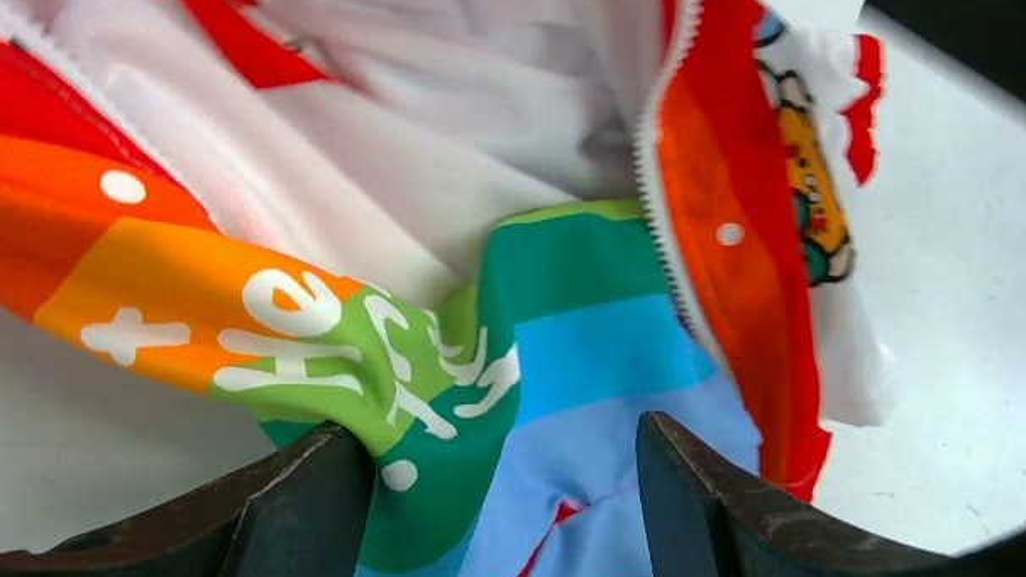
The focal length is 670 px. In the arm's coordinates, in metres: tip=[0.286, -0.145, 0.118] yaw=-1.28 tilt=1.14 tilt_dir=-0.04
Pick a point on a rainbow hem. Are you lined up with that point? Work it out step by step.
Rainbow hem: at (561, 445)
Spot straight below the gripper: (455, 427)
Offset right in the picture ~ 0.067 m
Offset up in the picture ~ -0.004 m
Picture right, in the arm's axes = (cos(yaw), sin(yaw)) = (cos(-1.28), sin(-1.28)) = (0.287, -0.958)
Picture up, in the arm's axes = (-sin(yaw), cos(yaw)) = (0.958, 0.287)
Move = offset right * picture right + offset up * picture up = 0.067 * (0.287, -0.958) + (-0.004) * (0.958, 0.287) = (0.015, -0.065) m
Goal = tip + move = (0.286, -0.145) + (0.015, -0.065) = (0.301, -0.210) m
Length of the move = sqrt(0.015**2 + (-0.065)**2) = 0.067 m
Lined up (within 0.02 m)? 0.067 >= 0.02, so no
